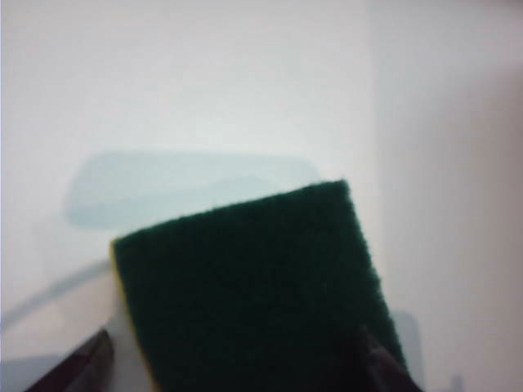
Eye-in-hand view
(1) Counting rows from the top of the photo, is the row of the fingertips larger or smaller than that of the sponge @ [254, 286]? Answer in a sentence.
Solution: The row number is larger for the fingertips.
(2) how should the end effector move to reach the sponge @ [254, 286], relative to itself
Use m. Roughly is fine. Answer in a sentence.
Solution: Move 0.01 meters right, 0.01 meters up and 0.01 meters forward.
